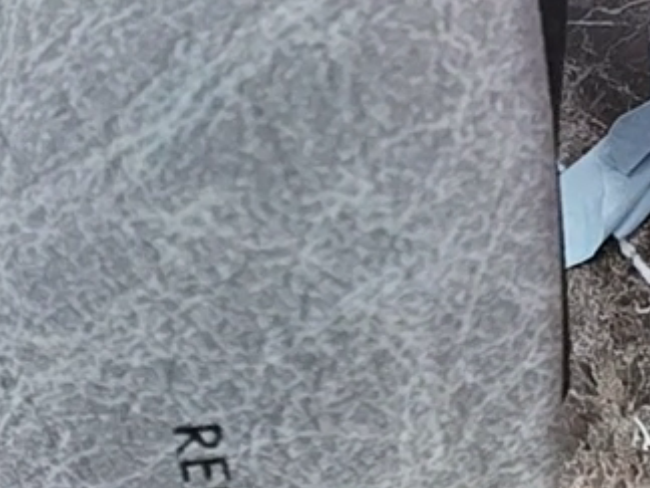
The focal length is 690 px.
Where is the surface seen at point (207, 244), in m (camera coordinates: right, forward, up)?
(-0.010, 0.058, 0.000)

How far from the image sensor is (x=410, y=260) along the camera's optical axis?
0.195ft

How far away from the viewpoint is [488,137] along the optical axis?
58mm

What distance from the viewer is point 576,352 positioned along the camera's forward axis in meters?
0.287

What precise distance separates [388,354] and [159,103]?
29 mm

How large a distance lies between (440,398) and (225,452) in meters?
0.020

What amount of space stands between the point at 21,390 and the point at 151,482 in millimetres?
15

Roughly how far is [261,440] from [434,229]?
2.5 centimetres

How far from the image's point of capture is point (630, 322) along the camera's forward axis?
0.280 m

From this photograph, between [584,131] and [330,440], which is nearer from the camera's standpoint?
[330,440]

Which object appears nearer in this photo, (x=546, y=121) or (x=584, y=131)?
(x=546, y=121)

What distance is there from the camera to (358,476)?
0.062 meters

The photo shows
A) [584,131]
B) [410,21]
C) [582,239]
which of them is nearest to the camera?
[410,21]

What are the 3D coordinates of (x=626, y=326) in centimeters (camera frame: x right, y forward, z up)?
(13.2, 28.1, -3.6)

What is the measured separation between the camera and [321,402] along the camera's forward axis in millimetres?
61

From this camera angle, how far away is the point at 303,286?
0.059 m

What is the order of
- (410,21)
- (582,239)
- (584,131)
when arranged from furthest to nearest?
(584,131)
(582,239)
(410,21)

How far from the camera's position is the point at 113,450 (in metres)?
0.060

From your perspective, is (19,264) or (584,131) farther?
(584,131)

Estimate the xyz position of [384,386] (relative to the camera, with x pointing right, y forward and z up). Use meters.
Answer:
(0.005, 0.061, -0.013)

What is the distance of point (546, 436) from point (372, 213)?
28mm

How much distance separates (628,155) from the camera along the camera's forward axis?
295 mm
